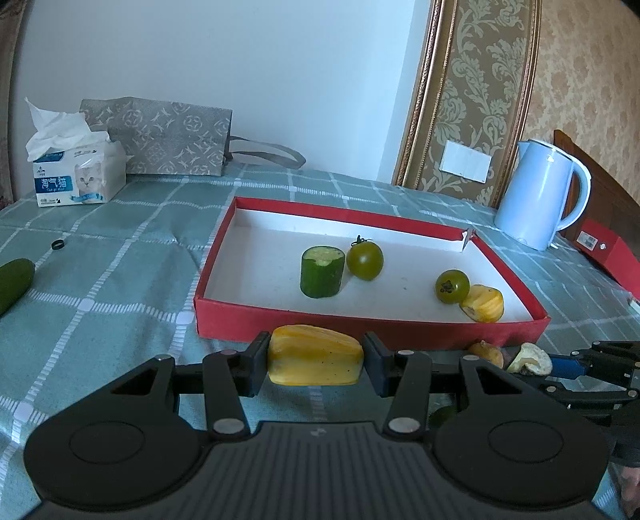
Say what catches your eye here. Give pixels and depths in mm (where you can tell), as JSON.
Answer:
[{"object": "counter", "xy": [120, 256], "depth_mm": 242}, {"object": "small black ring", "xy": [58, 243]}, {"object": "grey patterned paper bag", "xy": [167, 135], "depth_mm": 420}, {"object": "pale blue kettle", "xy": [543, 191], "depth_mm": 492}, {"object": "small red box", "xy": [608, 252]}, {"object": "tissue box", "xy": [78, 176], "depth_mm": 291}]

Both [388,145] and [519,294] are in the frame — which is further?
[388,145]

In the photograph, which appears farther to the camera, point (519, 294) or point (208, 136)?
point (208, 136)

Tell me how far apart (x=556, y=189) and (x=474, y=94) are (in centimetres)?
36.2

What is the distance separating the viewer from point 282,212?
33.9cm

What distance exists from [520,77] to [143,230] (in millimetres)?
1032

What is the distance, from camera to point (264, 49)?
606mm

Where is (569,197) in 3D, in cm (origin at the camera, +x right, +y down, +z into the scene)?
(91.2, -25.1, 77.0)

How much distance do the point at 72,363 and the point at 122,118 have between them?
0.42m

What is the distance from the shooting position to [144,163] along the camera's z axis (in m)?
0.41

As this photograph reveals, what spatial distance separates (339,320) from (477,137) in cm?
80.5

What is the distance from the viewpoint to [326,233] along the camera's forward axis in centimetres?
35.3

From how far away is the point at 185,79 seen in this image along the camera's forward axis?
60.9 centimetres

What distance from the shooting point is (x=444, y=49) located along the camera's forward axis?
56.6 centimetres

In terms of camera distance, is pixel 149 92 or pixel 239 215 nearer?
pixel 239 215

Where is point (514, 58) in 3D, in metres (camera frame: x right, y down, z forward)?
(0.594, -0.626, 0.586)

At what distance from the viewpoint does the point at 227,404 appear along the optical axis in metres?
0.07

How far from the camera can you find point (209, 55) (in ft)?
1.93
